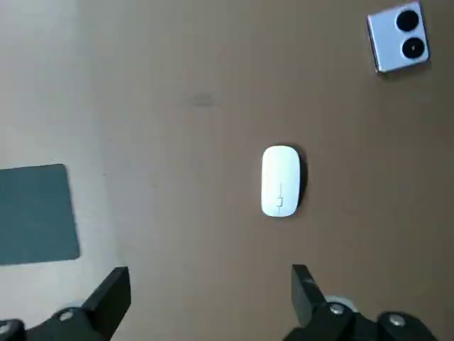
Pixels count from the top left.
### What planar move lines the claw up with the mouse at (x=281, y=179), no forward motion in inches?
right by 3.5, up by 0.5

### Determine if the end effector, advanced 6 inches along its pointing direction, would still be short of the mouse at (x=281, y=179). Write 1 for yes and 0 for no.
1

